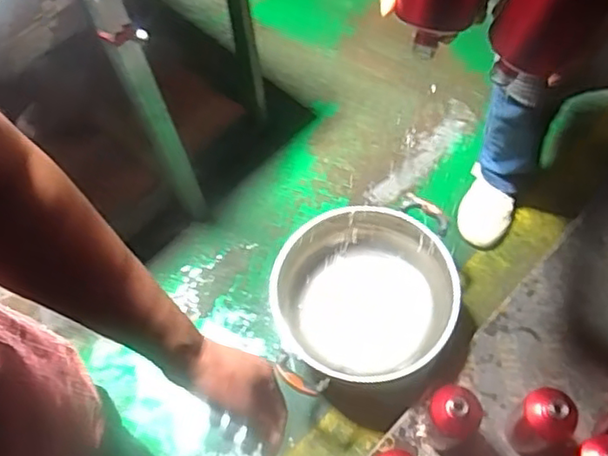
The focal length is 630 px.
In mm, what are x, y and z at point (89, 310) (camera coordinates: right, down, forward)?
(-159, 61, 463)

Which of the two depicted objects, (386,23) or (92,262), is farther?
(386,23)

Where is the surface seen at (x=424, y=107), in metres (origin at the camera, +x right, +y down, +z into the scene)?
(0.292, -0.291, 1.512)

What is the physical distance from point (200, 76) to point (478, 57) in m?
0.70

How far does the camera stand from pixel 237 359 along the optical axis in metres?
0.52

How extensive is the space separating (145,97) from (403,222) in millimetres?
530

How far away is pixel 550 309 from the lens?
1199 mm

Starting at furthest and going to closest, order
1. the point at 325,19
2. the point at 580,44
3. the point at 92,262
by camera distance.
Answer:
the point at 325,19 → the point at 580,44 → the point at 92,262

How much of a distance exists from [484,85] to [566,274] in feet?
2.03

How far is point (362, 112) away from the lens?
1.54 meters

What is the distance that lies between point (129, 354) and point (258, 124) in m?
0.61

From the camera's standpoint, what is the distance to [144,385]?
128.3 cm

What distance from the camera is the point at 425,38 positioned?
643 millimetres

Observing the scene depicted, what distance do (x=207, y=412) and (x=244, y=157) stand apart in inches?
23.50

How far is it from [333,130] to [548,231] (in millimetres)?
553

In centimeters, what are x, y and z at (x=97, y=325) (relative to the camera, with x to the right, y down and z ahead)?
(-15.5, 7.4, 47.1)

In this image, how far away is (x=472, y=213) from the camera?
4.517 feet

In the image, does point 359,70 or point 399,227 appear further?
point 359,70

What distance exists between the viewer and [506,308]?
3.968 feet

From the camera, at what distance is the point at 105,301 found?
457mm

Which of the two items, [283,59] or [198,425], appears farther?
[283,59]

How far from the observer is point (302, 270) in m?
1.21

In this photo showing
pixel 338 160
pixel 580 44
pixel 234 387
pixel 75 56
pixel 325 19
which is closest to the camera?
pixel 234 387
